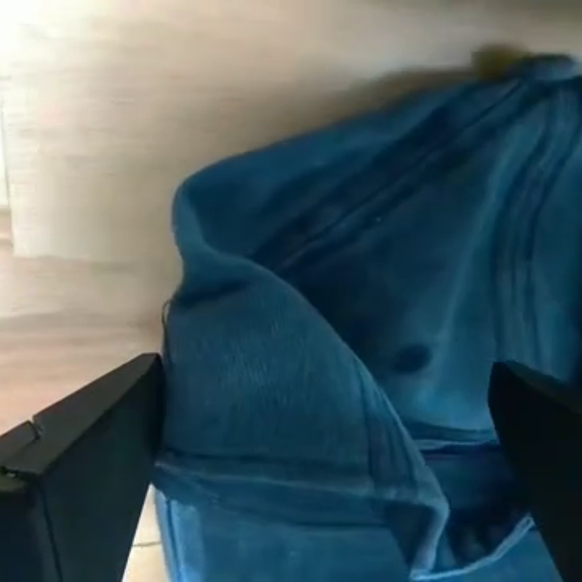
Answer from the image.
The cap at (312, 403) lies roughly 0.4 inches from the fingertips.
